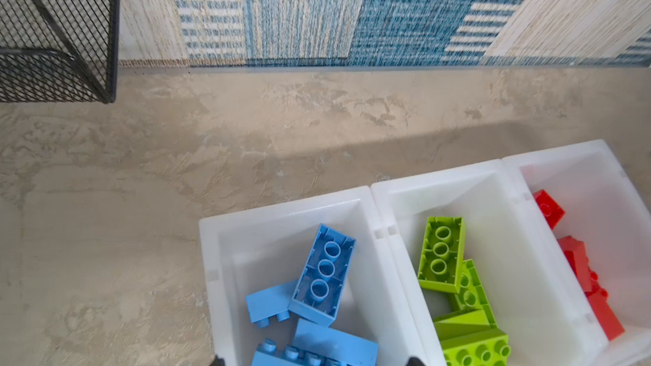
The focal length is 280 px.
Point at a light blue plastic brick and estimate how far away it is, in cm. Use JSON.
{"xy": [327, 342], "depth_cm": 20.4}
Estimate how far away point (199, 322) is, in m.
0.228
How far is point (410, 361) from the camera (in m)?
0.093
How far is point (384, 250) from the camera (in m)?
0.188
